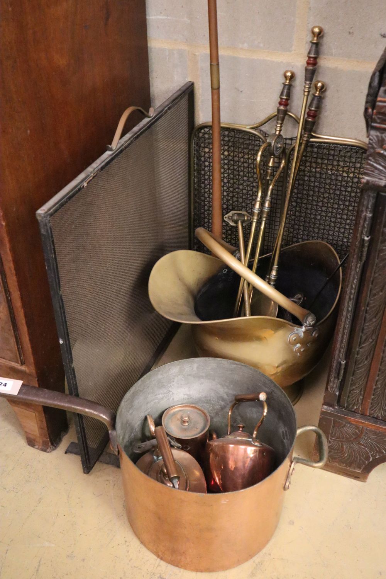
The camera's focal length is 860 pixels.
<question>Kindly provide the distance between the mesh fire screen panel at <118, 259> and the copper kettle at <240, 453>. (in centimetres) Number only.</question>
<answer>44</answer>
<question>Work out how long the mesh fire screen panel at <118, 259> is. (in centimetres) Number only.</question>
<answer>77</answer>
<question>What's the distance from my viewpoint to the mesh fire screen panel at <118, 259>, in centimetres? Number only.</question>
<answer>167</answer>
